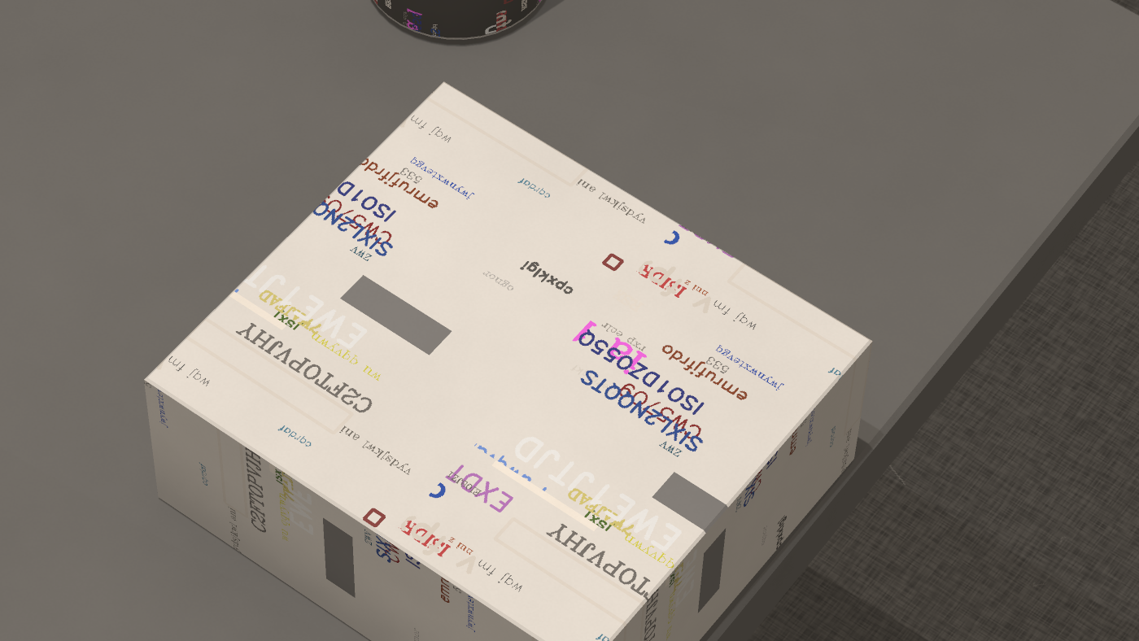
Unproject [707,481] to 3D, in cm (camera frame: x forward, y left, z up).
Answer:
(109.2, -4.1, -4.8)

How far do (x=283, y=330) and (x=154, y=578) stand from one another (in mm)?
91

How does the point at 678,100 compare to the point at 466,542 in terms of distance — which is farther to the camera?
the point at 678,100

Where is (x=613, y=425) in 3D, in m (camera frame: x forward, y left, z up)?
(1.103, -0.013, -0.031)

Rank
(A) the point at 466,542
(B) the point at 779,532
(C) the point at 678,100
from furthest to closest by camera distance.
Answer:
(C) the point at 678,100
(B) the point at 779,532
(A) the point at 466,542

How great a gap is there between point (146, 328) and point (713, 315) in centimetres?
19.6

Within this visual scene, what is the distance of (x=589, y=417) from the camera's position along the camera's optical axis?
110.5 cm

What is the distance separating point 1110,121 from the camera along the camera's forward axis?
1.261m

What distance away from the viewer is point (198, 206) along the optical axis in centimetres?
123.1

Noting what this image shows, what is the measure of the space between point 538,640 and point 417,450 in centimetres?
7.4

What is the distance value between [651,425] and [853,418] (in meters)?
0.080

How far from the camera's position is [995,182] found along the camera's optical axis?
4.083 feet

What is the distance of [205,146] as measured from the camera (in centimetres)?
124.5

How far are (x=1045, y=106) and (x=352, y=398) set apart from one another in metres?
0.293

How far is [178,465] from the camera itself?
1137mm

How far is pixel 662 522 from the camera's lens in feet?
3.556

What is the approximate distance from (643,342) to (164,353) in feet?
0.558

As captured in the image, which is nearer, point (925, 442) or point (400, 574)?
point (400, 574)

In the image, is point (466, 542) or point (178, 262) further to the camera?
point (178, 262)

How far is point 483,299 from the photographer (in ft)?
3.704

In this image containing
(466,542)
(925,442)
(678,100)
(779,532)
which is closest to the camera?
(466,542)

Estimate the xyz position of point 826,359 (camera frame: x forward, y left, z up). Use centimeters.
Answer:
(111.9, -7.8, -1.2)

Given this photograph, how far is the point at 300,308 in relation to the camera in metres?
1.125
